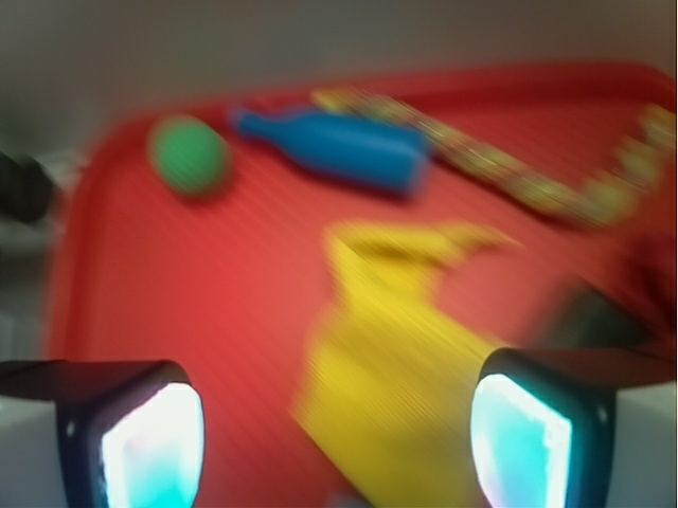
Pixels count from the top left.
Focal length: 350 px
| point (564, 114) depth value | 190 millimetres |
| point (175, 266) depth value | 199 millimetres |
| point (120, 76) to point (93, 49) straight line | 20 millimetres |
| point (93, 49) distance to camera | 172 millimetres |
